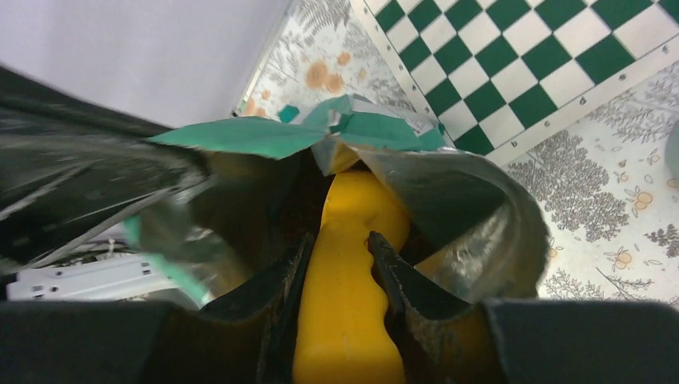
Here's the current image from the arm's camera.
| the spot at pixel (587, 111) camera range | 349 mm |
| the spot at pixel (242, 113)/the spot at pixel (175, 138) closer to camera | the spot at pixel (175, 138) |
| range offset the spot at pixel (78, 259) behind the spot at pixel (73, 218) | 275 mm |
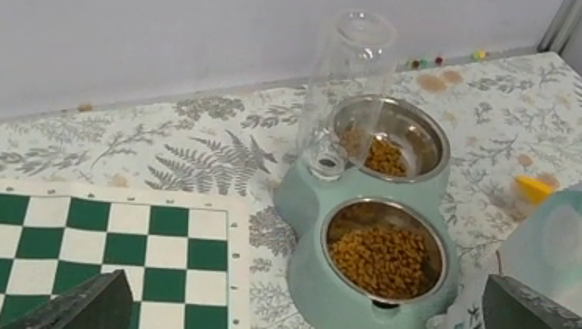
| the spot at pixel (383, 198) camera range | 650 mm |
